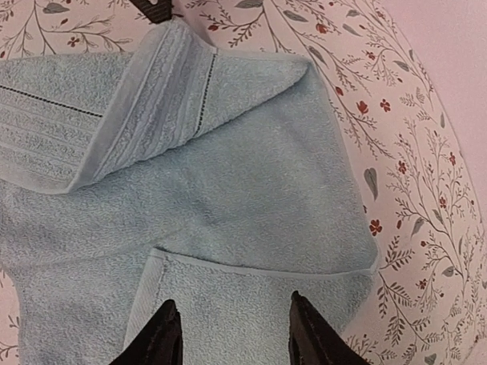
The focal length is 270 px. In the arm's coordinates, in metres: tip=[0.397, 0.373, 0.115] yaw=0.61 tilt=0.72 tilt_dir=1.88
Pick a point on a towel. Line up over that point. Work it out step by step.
Towel: pixel (185, 148)
Going straight down, the gripper lands at: (201, 275)
Error right in the image ≈ -0.012 m
Error up in the image ≈ 0.095 m
Image right, in the arm's axes = (cos(yaw), sin(yaw)) = (cos(0.61), sin(0.61)) = (0.820, 0.573)
Image up, in the arm's axes = (-sin(yaw), cos(yaw)) = (-0.573, 0.820)
Move = error right × image right + error up × image up = -0.012 × (0.820, 0.573) + 0.095 × (-0.573, 0.820) = (-0.064, 0.071) m
Target = tip + move = (0.397, 0.373) + (-0.064, 0.071) = (0.333, 0.444) m
Distance to move = √((-0.064)² + 0.071²) = 0.096 m
Lined up before the move (within 0.02 m)? 0.096 ≥ 0.02, so no
